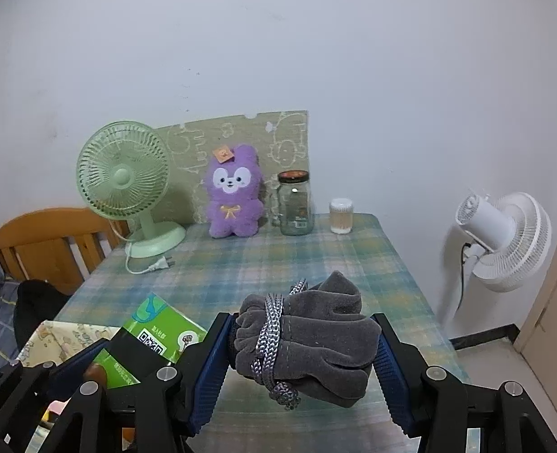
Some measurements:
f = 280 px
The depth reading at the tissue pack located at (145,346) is 11.9 cm.
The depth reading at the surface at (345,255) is 55.3 cm.
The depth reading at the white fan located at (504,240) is 53.6 cm.
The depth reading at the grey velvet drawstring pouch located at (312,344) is 9.4 cm.
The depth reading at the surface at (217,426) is 24.4 cm.
